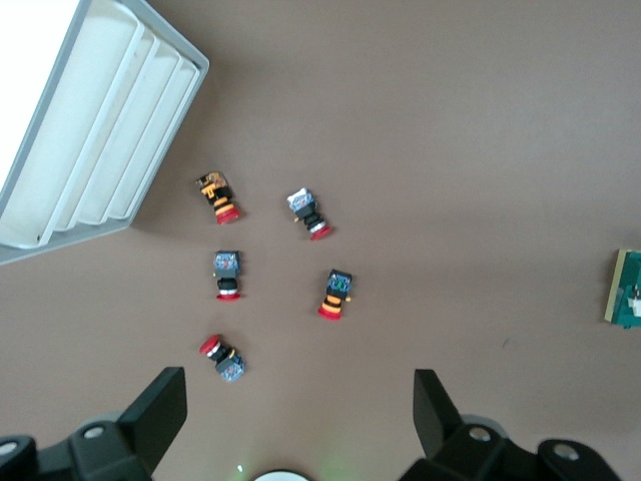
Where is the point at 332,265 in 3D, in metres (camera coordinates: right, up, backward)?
(0.013, -0.032, -0.628)

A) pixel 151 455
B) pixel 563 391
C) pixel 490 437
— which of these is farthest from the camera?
pixel 563 391

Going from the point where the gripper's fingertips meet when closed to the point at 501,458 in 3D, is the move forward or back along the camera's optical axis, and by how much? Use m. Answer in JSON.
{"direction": "back", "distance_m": 0.067}

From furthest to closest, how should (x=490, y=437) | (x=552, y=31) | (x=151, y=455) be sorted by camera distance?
1. (x=552, y=31)
2. (x=151, y=455)
3. (x=490, y=437)

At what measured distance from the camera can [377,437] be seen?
0.687 meters

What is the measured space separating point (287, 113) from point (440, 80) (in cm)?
23.2

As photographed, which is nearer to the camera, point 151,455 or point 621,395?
point 151,455

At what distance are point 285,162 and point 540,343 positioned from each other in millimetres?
518

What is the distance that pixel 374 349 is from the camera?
0.654 meters

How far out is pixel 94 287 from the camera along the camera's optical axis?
0.637 meters

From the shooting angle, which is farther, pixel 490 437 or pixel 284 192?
pixel 284 192

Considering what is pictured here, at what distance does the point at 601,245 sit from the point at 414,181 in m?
0.323

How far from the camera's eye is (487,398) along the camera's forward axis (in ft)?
2.200

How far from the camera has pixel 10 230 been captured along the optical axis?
0.367m

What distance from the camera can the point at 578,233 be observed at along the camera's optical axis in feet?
2.023

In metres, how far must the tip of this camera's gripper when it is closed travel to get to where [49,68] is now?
0.327

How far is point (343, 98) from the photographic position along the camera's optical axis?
58.0cm

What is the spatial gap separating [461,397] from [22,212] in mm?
676

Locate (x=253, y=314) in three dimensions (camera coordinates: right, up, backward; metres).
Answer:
(-0.116, -0.115, -0.644)

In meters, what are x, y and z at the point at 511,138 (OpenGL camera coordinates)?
(0.287, 0.162, -0.589)

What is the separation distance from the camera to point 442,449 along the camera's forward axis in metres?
0.100

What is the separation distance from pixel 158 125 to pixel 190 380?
1.379ft

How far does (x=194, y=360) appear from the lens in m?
0.661

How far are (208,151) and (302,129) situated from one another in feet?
0.488

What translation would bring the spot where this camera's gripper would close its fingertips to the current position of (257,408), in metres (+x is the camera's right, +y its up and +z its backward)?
(-0.105, -0.224, -0.513)

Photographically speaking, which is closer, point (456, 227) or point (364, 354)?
point (456, 227)

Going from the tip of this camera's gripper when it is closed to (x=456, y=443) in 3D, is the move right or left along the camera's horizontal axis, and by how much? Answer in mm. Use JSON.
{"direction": "right", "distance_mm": 46}
